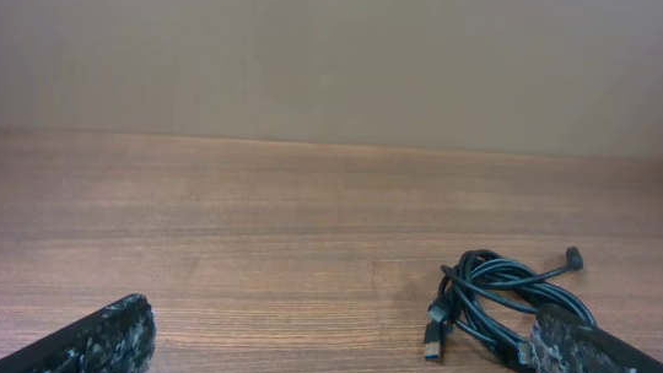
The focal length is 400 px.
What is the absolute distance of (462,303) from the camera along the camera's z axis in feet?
1.002

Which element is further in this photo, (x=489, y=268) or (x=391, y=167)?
(x=391, y=167)

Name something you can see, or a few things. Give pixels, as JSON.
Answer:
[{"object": "cables", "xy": [495, 303]}]

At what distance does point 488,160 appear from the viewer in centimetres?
61.9

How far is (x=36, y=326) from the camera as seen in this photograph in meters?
0.298

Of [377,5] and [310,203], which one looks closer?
[310,203]

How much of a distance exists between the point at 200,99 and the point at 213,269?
31.4 cm

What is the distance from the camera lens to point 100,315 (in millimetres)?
80

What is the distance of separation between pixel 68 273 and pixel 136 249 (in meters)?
0.055

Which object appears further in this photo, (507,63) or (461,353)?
(507,63)

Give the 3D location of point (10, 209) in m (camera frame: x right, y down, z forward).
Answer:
(-0.329, 0.023, 0.419)

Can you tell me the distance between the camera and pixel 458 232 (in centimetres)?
44.2

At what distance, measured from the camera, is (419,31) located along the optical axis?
552 mm

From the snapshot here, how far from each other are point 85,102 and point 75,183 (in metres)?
0.172

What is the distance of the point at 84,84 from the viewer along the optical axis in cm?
56.9

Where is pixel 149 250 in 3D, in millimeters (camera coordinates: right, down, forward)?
(-170, 60, 380)

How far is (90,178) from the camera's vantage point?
19.02 inches

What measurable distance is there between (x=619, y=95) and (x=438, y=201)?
386 millimetres
